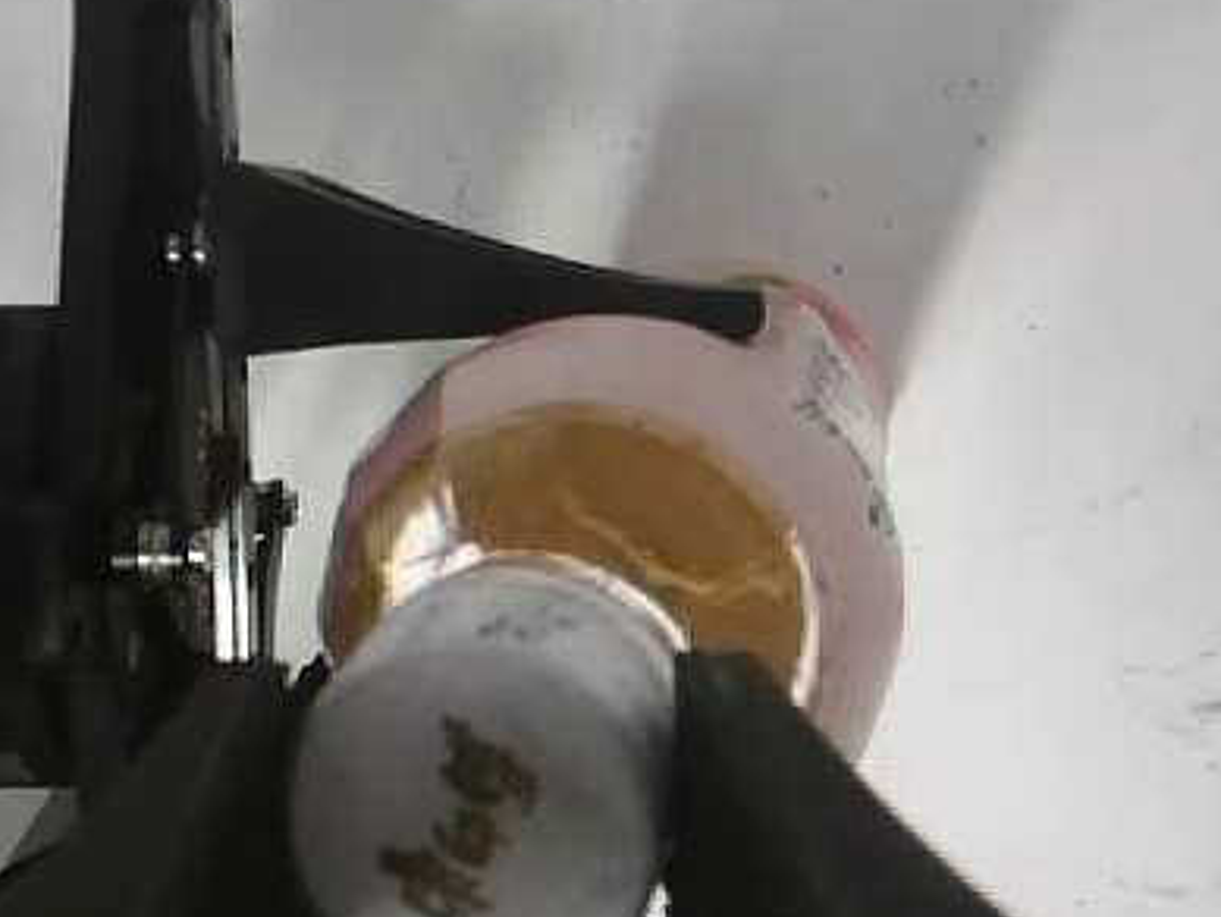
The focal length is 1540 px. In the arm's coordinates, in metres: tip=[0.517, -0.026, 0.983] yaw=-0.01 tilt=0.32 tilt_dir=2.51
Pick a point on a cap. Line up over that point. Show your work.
Cap: pixel (478, 770)
Going straight down, the gripper lands at: (489, 770)
Gap right in the image ≈ 0.002 m
Gap up in the image ≈ 0.005 m
Image right, in the arm's axes = (cos(yaw), sin(yaw)) = (cos(-0.01), sin(-0.01)) = (1.000, -0.010)
Image up, in the arm's axes = (-sin(yaw), cos(yaw)) = (0.010, 1.000)
Move = gap right * image right + gap up * image up = 0.002 * (1.000, -0.010) + 0.005 * (0.010, 1.000) = (0.002, 0.005) m
Goal = tip + move = (0.517, -0.026) + (0.002, 0.005) = (0.519, -0.021) m
Length of the move = sqrt(0.002^2 + 0.005^2) = 0.005 m
Lined up already (within 0.02 m)? 0.005 < 0.02, so yes
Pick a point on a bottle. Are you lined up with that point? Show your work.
Bottle: pixel (604, 497)
Going straight down, the gripper lands at: (489, 770)
Gap right in the image ≈ 0.003 m
Gap up in the image ≈ 0.013 m
Image right, in the arm's axes = (cos(yaw), sin(yaw)) = (cos(-0.01), sin(-0.01)) = (1.000, -0.010)
Image up, in the arm's axes = (-sin(yaw), cos(yaw)) = (0.010, 1.000)
Move = gap right * image right + gap up * image up = 0.003 * (1.000, -0.010) + 0.013 * (0.010, 1.000) = (0.003, 0.013) m
Goal = tip + move = (0.517, -0.026) + (0.003, 0.013) = (0.520, -0.013) m
Length of the move = sqrt(0.003^2 + 0.013^2) = 0.013 m
Lined up (within 0.02 m)? 0.013 < 0.02, so yes
